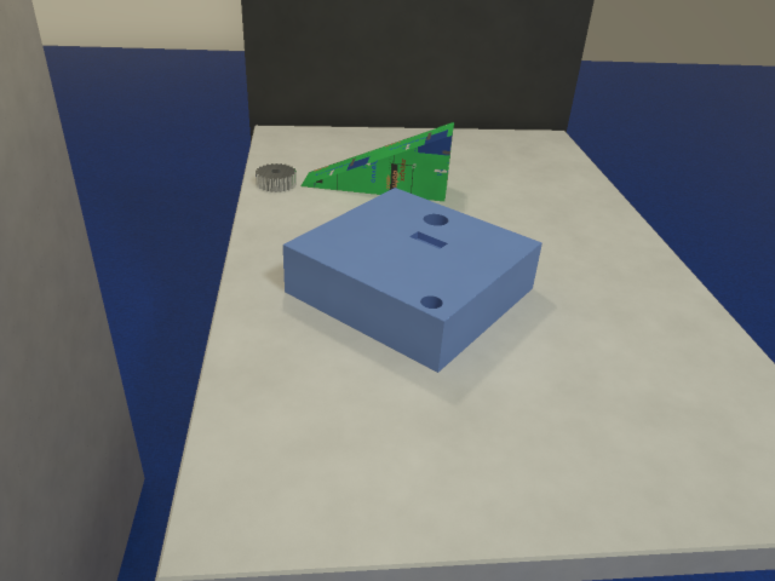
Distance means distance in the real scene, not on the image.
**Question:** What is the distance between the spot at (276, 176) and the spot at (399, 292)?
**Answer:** about 14.2 inches

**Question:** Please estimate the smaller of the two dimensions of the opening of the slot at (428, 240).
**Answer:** about 0.6 inches

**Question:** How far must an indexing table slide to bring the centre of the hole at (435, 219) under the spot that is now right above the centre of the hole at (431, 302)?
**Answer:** about 6.2 inches

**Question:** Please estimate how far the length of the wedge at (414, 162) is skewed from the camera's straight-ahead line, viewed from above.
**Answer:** about 84 degrees

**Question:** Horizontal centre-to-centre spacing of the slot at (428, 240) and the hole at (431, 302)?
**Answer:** about 4.4 inches

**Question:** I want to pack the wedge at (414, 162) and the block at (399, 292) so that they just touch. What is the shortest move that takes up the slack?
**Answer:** about 3.7 inches

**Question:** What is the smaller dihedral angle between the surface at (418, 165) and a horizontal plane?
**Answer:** about 90 degrees

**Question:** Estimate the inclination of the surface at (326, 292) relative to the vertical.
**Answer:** about 0 degrees

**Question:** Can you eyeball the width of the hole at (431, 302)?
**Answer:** about 0.8 inches

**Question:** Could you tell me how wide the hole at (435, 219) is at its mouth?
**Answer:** about 1.1 inches

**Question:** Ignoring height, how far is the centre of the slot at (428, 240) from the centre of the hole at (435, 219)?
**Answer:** about 1.8 inches

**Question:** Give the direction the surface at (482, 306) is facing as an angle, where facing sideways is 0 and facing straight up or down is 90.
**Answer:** about 0 degrees

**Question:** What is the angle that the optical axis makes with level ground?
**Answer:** about 34 degrees

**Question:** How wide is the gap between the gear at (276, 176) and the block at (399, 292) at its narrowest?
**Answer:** about 6.7 inches

